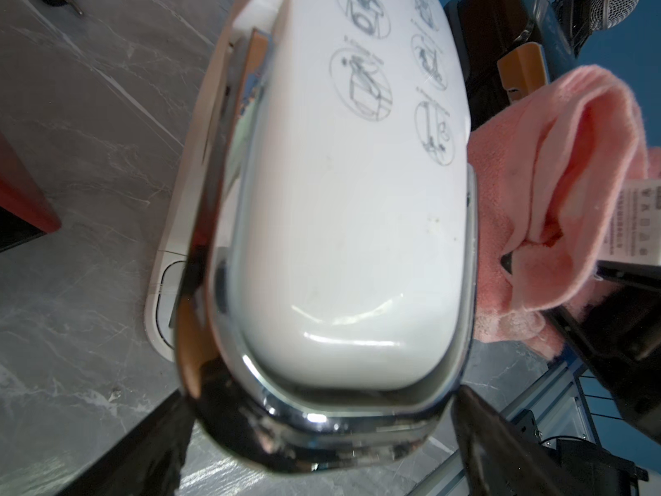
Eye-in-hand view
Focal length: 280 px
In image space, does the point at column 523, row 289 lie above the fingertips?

Yes.

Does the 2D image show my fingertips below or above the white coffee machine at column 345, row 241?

In the 2D image, the fingertips are below the white coffee machine at column 345, row 241.

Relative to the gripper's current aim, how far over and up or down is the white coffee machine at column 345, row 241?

0.5 cm to the right and 5.6 cm up to line up with the white coffee machine at column 345, row 241.

